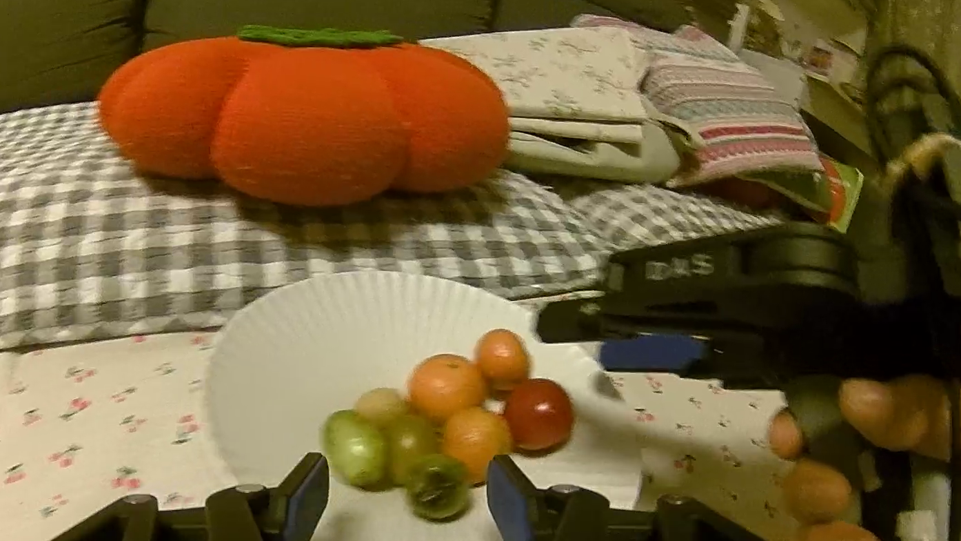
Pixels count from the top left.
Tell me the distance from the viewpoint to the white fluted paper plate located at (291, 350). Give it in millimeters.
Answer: Approximately 256 mm.
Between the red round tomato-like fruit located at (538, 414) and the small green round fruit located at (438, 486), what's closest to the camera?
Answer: The small green round fruit.
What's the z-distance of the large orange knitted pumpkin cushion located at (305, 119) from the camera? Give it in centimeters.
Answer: Approximately 28.5 cm.
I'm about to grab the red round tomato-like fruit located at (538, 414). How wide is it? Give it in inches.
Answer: Approximately 1.3 in.
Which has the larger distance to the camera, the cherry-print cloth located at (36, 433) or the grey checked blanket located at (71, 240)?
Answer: The grey checked blanket.
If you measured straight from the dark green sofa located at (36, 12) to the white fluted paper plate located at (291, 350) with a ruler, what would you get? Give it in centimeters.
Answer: Approximately 75.3 cm.
